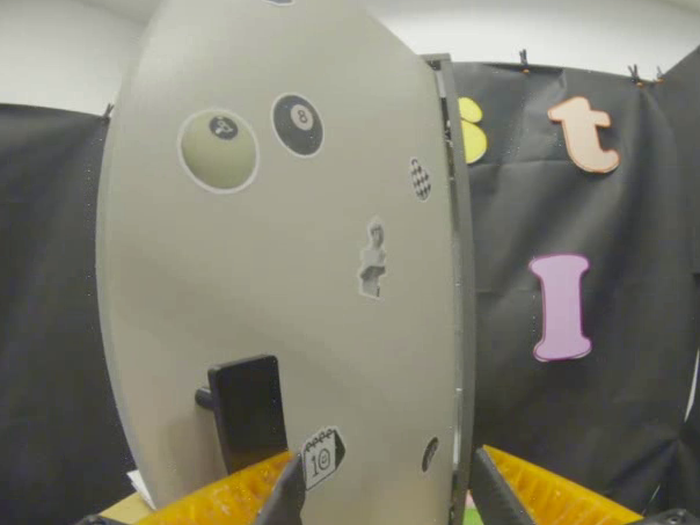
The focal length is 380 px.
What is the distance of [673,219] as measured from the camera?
0.77 meters

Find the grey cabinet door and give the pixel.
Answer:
(281, 270)

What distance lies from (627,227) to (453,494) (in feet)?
2.89

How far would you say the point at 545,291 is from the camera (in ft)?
2.90

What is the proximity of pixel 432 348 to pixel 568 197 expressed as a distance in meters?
0.77

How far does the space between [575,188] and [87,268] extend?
4.790 ft

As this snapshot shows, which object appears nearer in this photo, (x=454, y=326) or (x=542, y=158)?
(x=454, y=326)

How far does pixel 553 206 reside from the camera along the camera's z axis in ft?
2.92

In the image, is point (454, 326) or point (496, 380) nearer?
point (454, 326)

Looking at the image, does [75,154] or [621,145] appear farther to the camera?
[75,154]

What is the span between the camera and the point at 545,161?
35.39 inches

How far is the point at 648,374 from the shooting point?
77.4 centimetres

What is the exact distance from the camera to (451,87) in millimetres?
427

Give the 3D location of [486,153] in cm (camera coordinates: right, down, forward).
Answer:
(35.8, -35.1, 95.0)

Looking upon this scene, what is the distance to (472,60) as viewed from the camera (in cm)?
98.1

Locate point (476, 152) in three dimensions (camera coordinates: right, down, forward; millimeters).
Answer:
(335, -354, 958)

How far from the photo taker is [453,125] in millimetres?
428

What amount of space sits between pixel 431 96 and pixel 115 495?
1.50 metres
